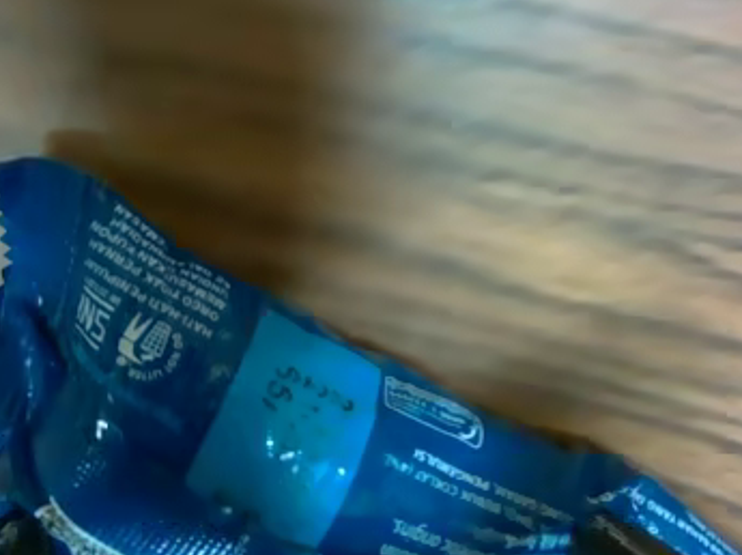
> State the gripper-frame displacement from the fingertips to the blue packet.
1 millimetre to the right, then 2 millimetres up, then 2 millimetres forward
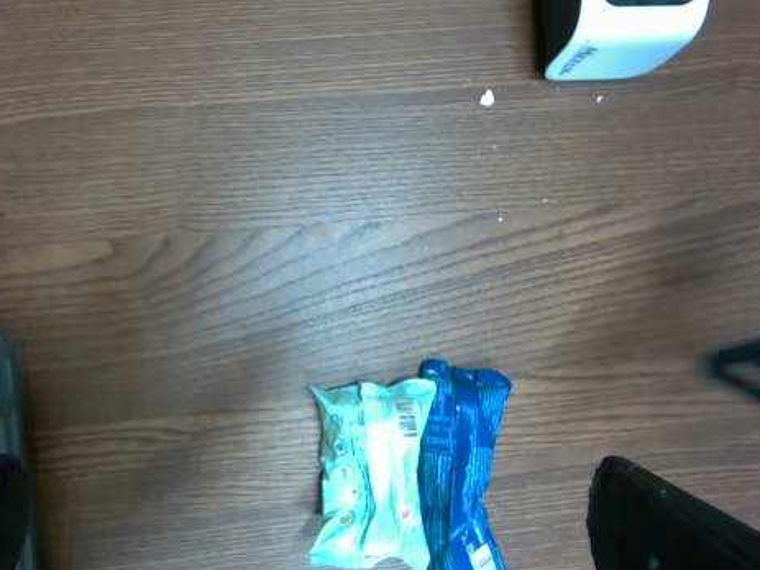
> State the gripper-frame displacement from the fingertips to the blue packet at pixel 457,498.
102 millimetres to the right, then 200 millimetres down, then 185 millimetres forward
